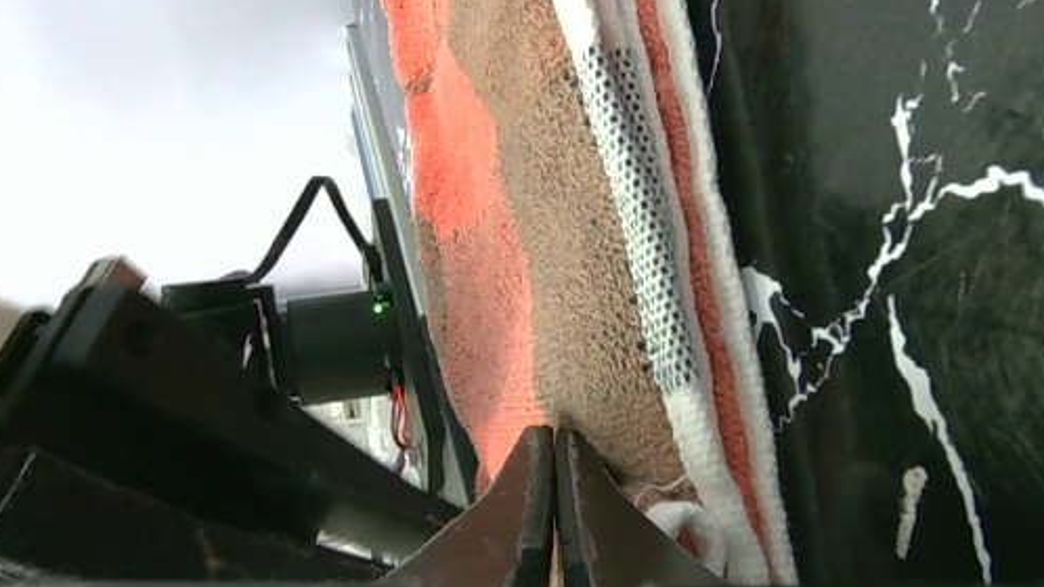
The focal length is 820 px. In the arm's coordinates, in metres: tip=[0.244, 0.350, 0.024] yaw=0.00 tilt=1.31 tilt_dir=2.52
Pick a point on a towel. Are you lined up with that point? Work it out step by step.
Towel: pixel (585, 307)
Where the gripper would land if it went straight down: (554, 443)
Offset right in the picture ≈ 0.016 m
Offset up in the picture ≈ 0.029 m
Picture right, in the arm's axes = (cos(yaw), sin(yaw)) = (cos(0.00), sin(0.00)) = (1.000, 0.000)
Picture up, in the arm's axes = (-sin(yaw), cos(yaw)) = (0.000, 1.000)
Move = offset right × picture right + offset up × picture up = 0.016 × (1.000, 0.000) + 0.029 × (0.000, 1.000) = (0.016, 0.029) m
New position = tip + move = (0.244, 0.350) + (0.016, 0.029) = (0.260, 0.379) m
Length of the move = √(0.016² + 0.029²) = 0.033 m
Lined up (within 0.02 m)? 0.033 ≥ 0.02, so no
